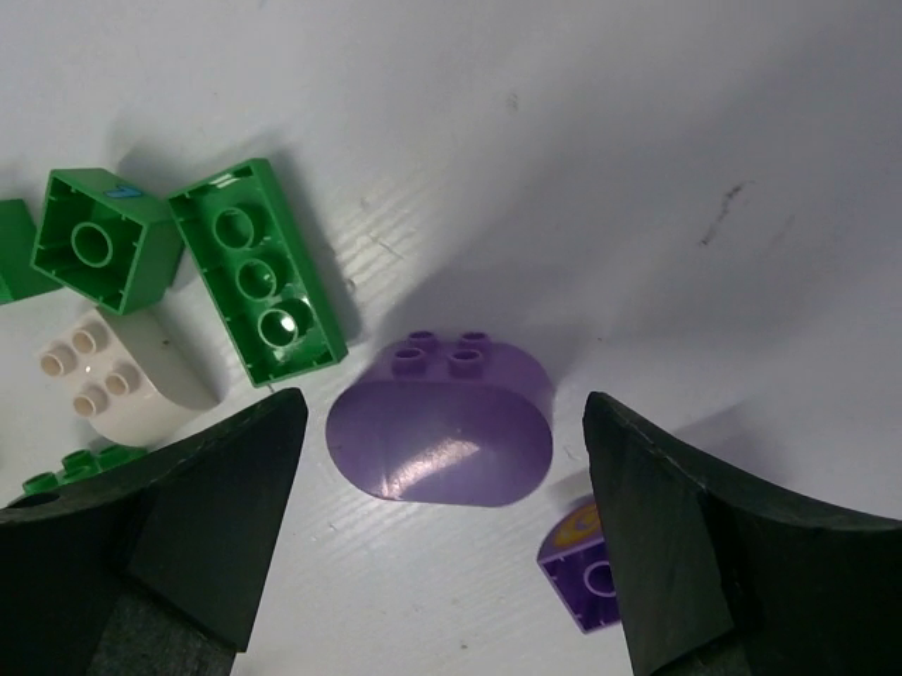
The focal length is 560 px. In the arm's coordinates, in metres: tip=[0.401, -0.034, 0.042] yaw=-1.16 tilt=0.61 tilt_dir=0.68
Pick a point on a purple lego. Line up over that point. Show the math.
Purple lego: at (443, 423)
Spot straight below the gripper: (442, 403)
Offset right in the image ≈ 0.003 m
Offset up in the image ≈ -0.001 m
Image right, in the arm's axes = (cos(yaw), sin(yaw)) = (cos(-1.16), sin(-1.16)) = (0.399, -0.917)
Image up, in the arm's axes = (-sin(yaw), cos(yaw)) = (0.917, 0.399)
Move = offset right * image right + offset up * image up = 0.003 * (0.399, -0.917) + (-0.001) * (0.917, 0.399) = (0.000, -0.003) m
New position = tip + move = (0.401, -0.034) + (0.000, -0.003) = (0.401, -0.037) m
Distance to move = sqrt(0.000^2 + (-0.003)^2) = 0.003 m
Lined up before the move (within 0.02 m)? 0.003 < 0.02, so yes
